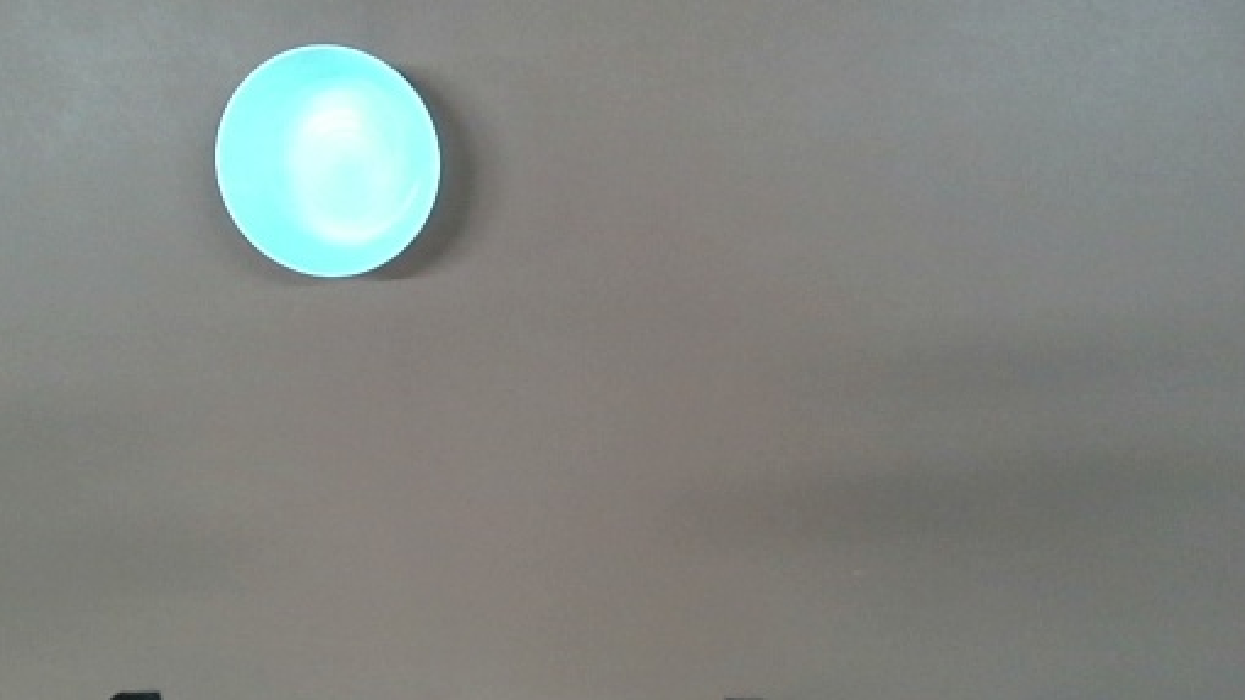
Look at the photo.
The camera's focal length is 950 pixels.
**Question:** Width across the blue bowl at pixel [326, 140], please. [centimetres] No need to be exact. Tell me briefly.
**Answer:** Measured across, the blue bowl at pixel [326, 140] comes to 12 cm.

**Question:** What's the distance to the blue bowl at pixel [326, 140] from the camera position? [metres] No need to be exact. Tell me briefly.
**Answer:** The blue bowl at pixel [326, 140] has a depth from the camera of 0.53 m.

